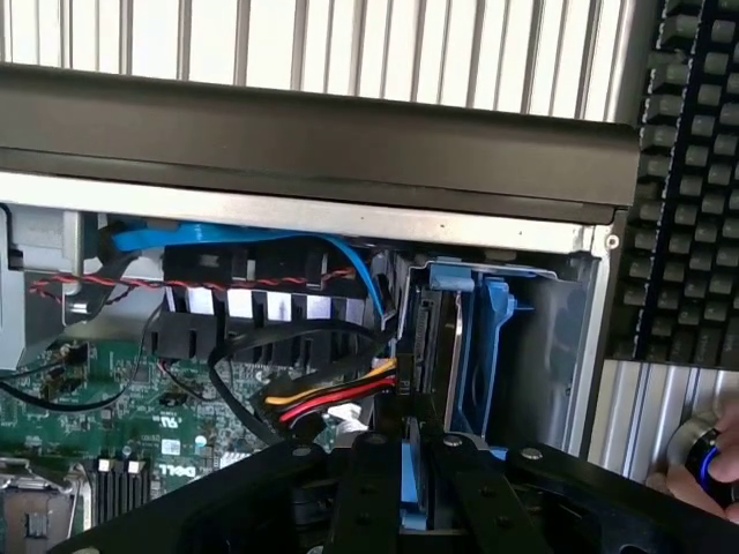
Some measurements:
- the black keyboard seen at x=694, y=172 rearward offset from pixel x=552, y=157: 14 centimetres
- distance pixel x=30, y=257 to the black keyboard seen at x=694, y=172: 40 centimetres
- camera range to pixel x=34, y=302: 24 centimetres
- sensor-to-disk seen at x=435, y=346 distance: 18 centimetres
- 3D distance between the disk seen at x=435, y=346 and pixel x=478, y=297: 5 centimetres
